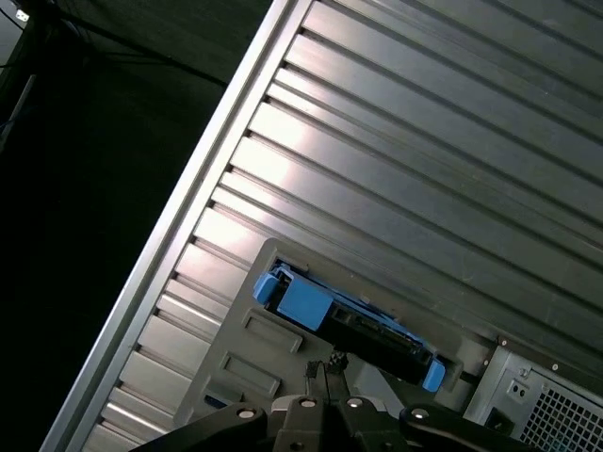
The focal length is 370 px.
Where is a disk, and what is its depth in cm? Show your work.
Location: (349, 325)
Opposite edges: (259, 278), (444, 375)
Apparent size = √((444 - 259)² + (375 - 278)²) = 209 px
Physical size ≈ 11.7 cm
Depth = focal length · physical size / apparent size = 370 · 11.7 / 209 = 20.7 cm
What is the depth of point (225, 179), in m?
0.371
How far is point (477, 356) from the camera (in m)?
0.369
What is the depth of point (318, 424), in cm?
9.9
